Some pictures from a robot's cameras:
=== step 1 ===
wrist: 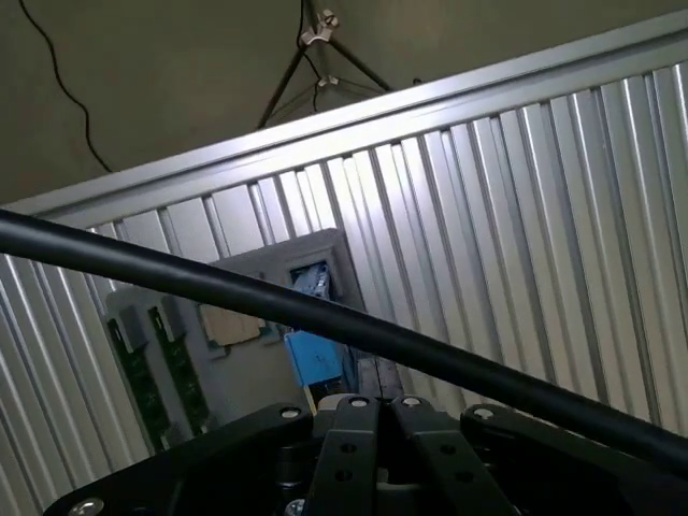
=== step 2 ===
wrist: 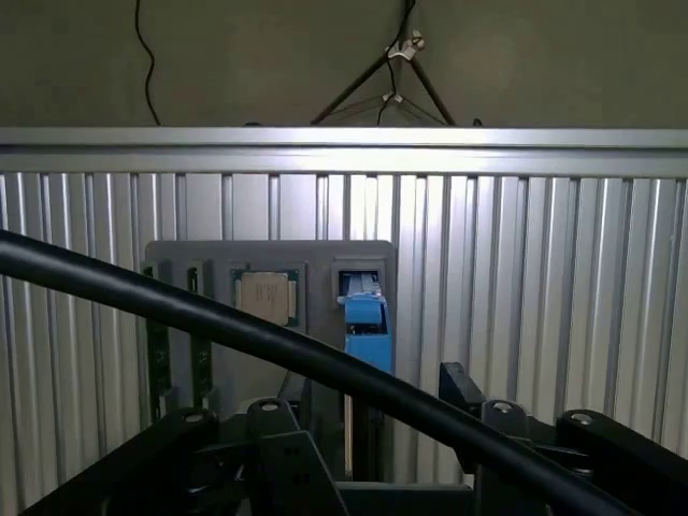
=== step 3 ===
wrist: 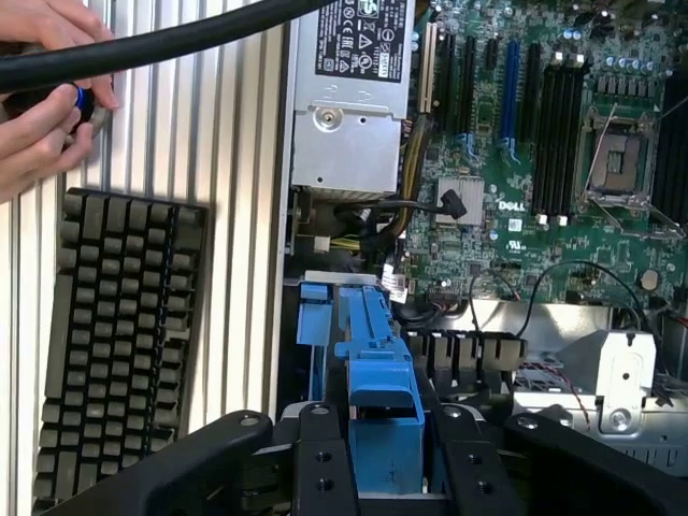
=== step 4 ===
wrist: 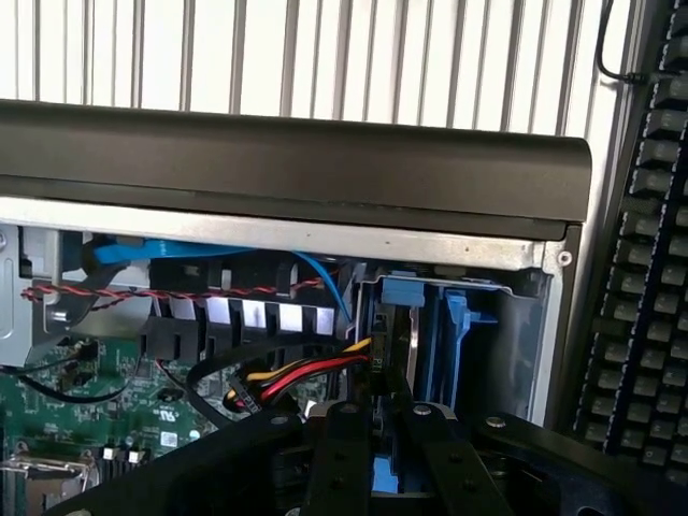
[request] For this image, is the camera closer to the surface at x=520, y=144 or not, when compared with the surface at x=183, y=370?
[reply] yep
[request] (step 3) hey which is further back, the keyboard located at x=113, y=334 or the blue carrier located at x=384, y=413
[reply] The keyboard is farther.
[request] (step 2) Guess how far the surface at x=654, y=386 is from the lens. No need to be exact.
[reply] Maybe 343 mm.
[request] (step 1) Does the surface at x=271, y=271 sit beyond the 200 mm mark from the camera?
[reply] yep
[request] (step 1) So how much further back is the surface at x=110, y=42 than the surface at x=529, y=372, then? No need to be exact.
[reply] 785 mm farther.
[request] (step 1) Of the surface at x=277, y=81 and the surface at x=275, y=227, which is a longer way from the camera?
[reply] My answer is the surface at x=277, y=81.
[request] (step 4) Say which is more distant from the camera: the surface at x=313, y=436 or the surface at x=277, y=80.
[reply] The surface at x=277, y=80 sits farther back.
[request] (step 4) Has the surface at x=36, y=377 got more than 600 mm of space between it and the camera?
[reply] nope
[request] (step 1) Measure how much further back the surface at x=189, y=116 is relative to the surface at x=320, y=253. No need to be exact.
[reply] I'd say 833 mm.
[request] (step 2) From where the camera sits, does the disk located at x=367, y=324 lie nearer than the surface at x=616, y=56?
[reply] yep
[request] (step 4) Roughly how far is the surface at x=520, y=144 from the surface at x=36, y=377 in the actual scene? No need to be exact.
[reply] Roughly 385 mm in a straight line.
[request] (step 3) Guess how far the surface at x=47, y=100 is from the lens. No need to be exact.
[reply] It's 326 mm away.
